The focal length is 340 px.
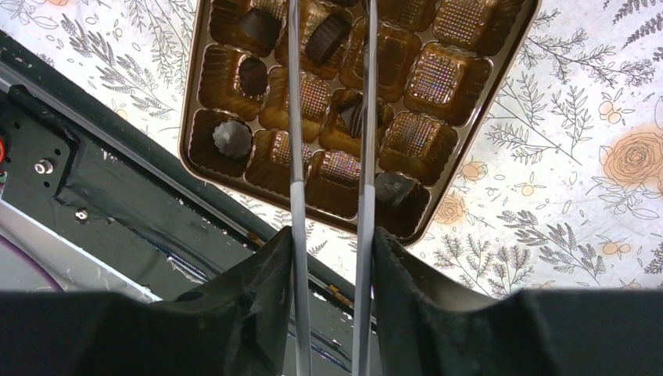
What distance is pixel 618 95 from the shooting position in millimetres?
237

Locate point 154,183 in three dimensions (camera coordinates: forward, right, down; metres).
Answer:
(0.315, -0.169, -0.008)

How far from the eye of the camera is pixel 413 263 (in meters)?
0.10

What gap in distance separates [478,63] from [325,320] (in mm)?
273

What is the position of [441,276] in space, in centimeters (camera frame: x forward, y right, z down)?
(8.9, 2.8, 2.2)

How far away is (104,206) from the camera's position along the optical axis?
0.33m

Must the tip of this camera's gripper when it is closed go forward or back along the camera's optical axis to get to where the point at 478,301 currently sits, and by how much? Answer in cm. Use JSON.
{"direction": "back", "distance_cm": 8.3}

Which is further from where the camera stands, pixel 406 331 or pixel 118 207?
pixel 118 207

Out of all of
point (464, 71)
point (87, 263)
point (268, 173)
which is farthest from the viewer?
point (87, 263)

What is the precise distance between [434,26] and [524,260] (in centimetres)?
21.1

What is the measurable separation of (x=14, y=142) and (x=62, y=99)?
65 mm

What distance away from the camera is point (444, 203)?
0.933 ft

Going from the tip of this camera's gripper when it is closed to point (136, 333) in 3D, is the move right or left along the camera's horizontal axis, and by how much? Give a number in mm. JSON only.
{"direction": "left", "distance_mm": 21}

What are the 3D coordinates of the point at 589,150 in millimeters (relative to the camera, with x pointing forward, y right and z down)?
(253, 193, -31)

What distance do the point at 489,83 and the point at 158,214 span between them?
30.5 centimetres

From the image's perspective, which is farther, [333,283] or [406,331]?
[333,283]

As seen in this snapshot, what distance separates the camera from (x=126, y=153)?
0.31 meters

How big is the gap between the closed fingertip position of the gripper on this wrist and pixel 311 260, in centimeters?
18.5

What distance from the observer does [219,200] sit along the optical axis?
31.7cm

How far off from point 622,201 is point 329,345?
0.973 ft

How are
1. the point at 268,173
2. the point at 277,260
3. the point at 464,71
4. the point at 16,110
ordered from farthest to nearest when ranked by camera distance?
the point at 16,110, the point at 268,173, the point at 464,71, the point at 277,260

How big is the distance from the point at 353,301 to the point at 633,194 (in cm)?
25.3

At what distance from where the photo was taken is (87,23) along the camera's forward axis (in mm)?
268

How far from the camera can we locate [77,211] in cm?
33.3

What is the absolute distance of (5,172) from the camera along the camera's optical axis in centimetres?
32.7

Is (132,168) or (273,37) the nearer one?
(273,37)

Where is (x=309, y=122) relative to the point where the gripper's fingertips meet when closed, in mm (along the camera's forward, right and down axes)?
(92, -17, -68)
